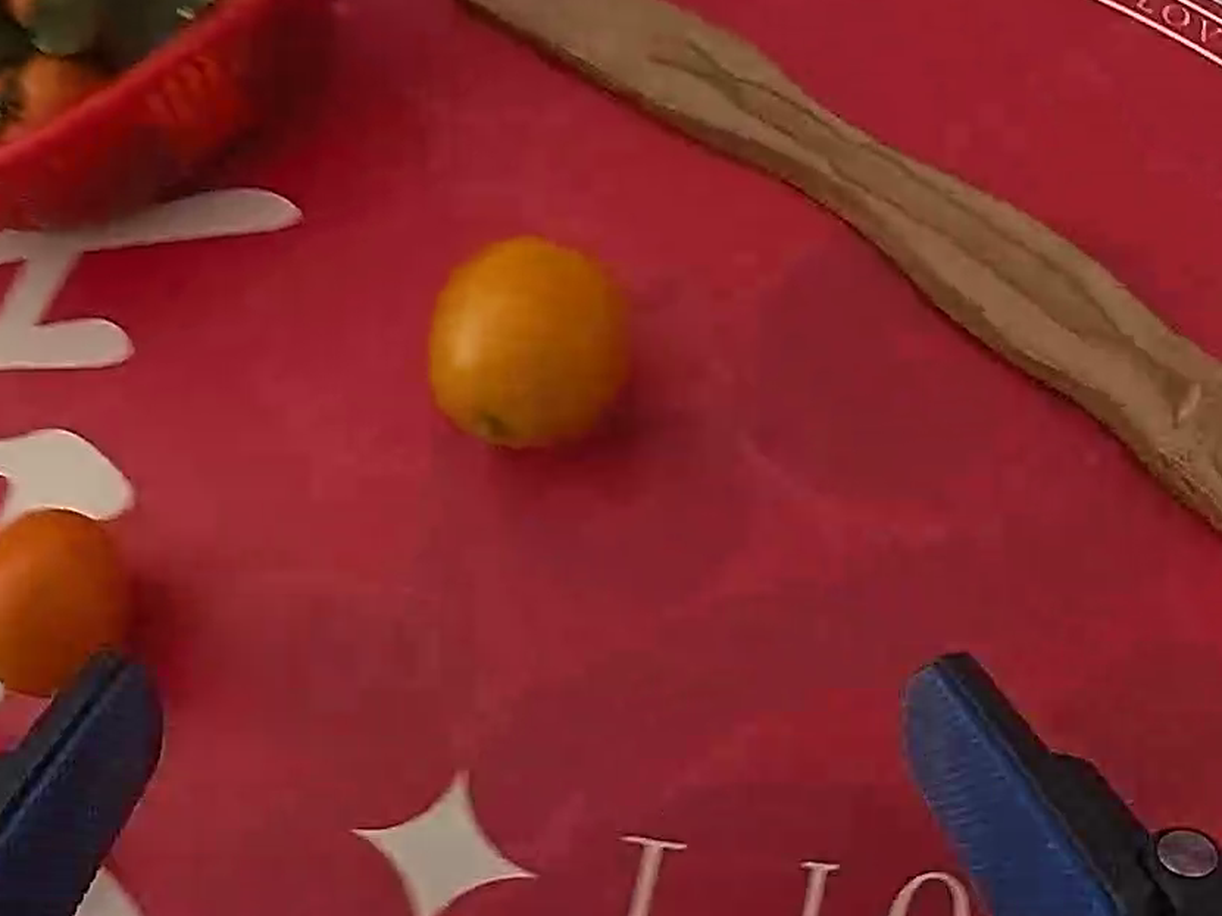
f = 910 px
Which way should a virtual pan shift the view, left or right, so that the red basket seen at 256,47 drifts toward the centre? Left.
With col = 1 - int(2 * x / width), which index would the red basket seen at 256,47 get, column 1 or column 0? Column 1.
